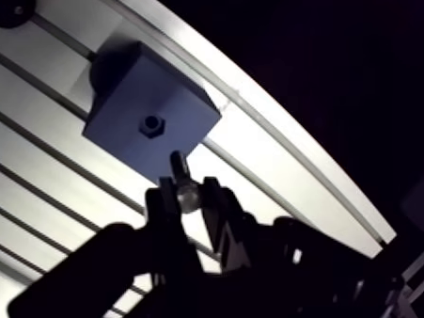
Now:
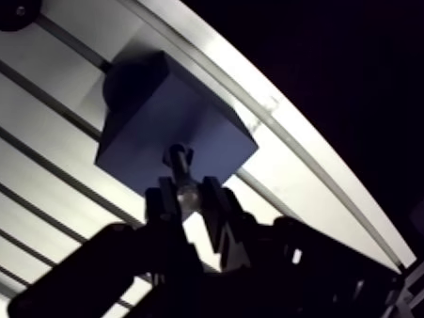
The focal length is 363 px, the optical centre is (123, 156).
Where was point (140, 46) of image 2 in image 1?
[120, 38]
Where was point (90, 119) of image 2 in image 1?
[79, 103]
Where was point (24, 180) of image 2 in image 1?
[23, 160]
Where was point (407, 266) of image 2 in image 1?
[388, 242]
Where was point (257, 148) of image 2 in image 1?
[220, 117]
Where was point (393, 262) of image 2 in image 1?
[374, 238]
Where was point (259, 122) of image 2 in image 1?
[228, 101]
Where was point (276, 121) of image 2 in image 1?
[246, 101]
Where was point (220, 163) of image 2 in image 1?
[188, 132]
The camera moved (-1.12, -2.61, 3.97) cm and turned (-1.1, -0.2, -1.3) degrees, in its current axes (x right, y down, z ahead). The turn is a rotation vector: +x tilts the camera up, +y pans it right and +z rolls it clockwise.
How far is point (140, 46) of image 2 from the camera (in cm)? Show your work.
Match in image 1: (120, 38)
Lens distortion: too large to triangulate
Estimated depth ≈ 25.9 cm
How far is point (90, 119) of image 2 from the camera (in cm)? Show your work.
Match in image 1: (79, 103)
Lens distortion: small
Corrected for the turn = (79, 103) rotated by (1.1, 0.2, 1.3) degrees = (81, 95)
Parallax in y = 95 - 119 = -24 px
Pixels from centre = 95 - 156 = -61 px
Depth = (focal length × move down - pixels from centre × move ahead) / parallax = (363 × (-2.61) - (-61) × 3.97) / (-24) = (-947.43 - (-242.17)) / (-24) = -705.26 / (-24) = 29.4 cm
